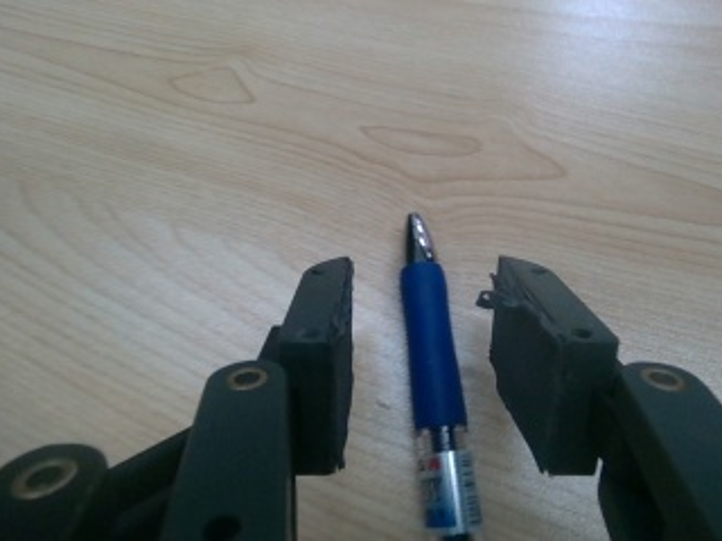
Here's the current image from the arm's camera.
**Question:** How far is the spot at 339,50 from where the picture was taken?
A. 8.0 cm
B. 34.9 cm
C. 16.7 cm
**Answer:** C

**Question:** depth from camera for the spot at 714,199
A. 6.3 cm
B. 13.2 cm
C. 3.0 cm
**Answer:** B

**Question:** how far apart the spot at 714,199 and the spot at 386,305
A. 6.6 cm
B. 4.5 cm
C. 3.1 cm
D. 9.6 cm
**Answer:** D

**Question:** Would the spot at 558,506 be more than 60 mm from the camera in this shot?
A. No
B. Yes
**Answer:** B

